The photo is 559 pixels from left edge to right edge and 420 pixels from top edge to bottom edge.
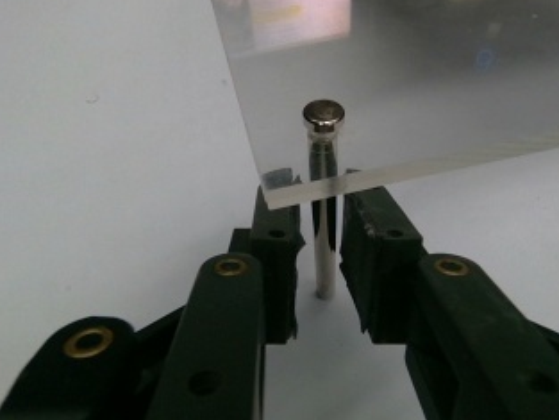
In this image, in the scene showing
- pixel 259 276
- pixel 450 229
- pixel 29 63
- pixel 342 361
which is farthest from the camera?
pixel 29 63

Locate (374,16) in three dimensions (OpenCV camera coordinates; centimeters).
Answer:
(5.0, -10.1, 20.0)

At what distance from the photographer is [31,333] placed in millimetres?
125

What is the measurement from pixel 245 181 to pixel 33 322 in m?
0.09

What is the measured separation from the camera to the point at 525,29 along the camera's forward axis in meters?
0.19

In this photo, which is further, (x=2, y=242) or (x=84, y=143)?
(x=84, y=143)

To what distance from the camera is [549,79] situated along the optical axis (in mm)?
174

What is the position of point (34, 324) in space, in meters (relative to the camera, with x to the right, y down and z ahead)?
(-0.078, 0.037, 0.126)

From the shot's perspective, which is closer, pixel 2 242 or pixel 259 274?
pixel 259 274

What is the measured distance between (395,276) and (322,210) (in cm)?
2.2

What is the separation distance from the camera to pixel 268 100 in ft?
0.56

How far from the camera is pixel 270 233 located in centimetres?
8.1

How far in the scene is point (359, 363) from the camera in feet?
0.38

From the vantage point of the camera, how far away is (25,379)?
5.3 centimetres

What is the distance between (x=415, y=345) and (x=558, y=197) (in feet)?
0.35

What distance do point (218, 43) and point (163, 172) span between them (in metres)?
0.08

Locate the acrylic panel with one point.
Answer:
[450, 83]

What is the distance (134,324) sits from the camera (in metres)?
0.12
